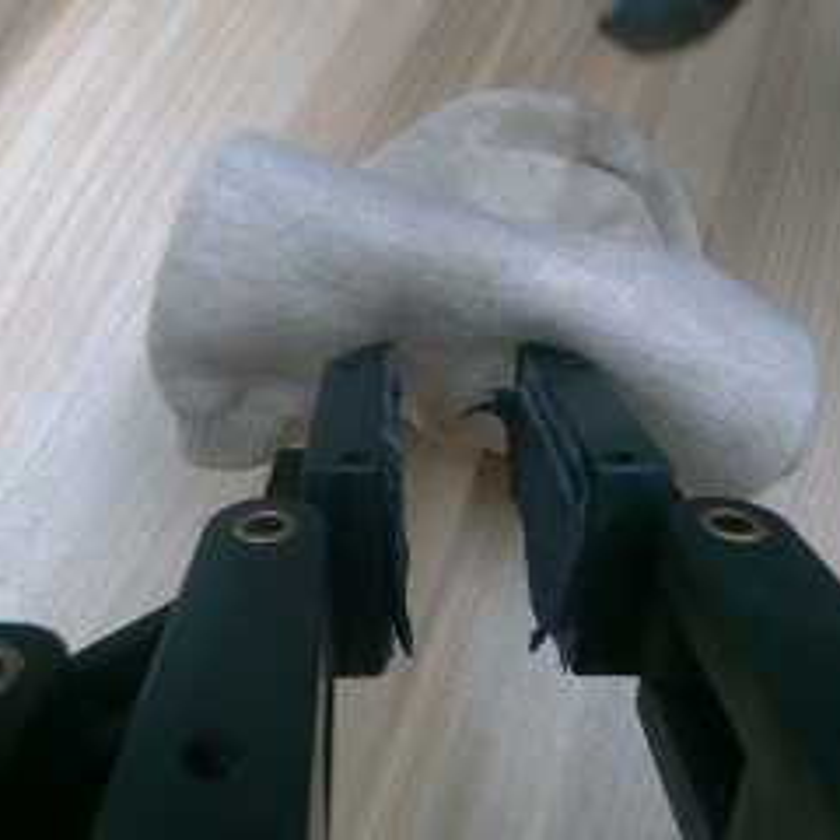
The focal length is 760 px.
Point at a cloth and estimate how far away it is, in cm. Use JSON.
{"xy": [502, 236], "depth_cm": 8.7}
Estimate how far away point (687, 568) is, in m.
0.067
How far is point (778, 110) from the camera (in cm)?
17.6
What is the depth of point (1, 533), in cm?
13.4
